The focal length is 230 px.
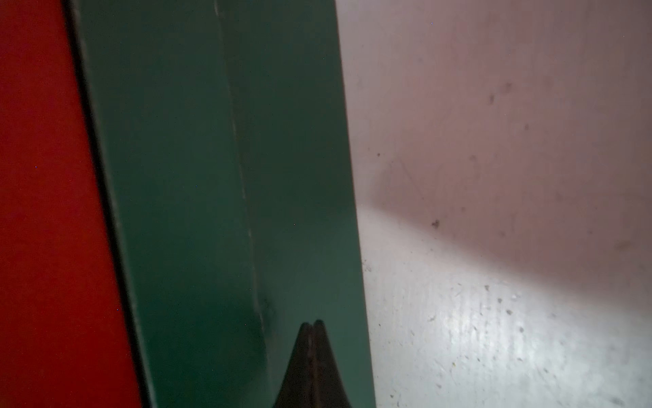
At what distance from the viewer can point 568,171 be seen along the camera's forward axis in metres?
0.082

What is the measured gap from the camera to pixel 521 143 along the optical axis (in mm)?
90

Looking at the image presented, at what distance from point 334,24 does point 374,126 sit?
0.065 metres

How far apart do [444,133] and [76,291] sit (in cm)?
14.2

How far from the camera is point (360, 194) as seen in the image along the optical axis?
0.145m

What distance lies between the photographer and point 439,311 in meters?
0.119

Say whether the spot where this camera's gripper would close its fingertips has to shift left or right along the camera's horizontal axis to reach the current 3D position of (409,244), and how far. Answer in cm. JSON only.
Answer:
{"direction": "right", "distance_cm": 5.0}

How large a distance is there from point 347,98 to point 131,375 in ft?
0.496

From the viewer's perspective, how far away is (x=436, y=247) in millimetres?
116

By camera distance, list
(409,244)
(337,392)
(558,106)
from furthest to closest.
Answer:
(409,244), (558,106), (337,392)

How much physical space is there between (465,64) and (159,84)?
0.118 metres

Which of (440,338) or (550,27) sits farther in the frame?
(440,338)

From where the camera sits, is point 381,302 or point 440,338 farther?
point 381,302

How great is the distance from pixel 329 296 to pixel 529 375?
0.093 metres

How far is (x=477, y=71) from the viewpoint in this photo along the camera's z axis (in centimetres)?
9.6

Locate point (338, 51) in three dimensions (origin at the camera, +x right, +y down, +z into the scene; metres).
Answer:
(0.014, -0.087, 0.140)

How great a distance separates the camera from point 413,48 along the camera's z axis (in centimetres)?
11.2

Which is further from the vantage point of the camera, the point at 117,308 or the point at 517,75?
the point at 517,75

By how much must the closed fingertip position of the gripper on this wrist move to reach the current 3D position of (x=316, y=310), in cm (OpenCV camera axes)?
(-0.1, 0.6, 3.4)

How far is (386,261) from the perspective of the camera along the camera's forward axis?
13.8cm

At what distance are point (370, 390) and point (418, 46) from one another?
0.642 ft

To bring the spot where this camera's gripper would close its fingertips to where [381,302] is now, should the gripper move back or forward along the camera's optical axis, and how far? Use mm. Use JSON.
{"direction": "forward", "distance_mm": 49}

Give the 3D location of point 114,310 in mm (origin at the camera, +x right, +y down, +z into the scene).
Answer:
(-58, 29, 65)

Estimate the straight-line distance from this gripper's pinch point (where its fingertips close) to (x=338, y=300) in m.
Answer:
0.046

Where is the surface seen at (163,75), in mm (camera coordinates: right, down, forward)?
(-46, -36, 68)

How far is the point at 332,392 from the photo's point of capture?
6.1cm

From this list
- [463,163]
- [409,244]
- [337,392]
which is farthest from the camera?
[409,244]
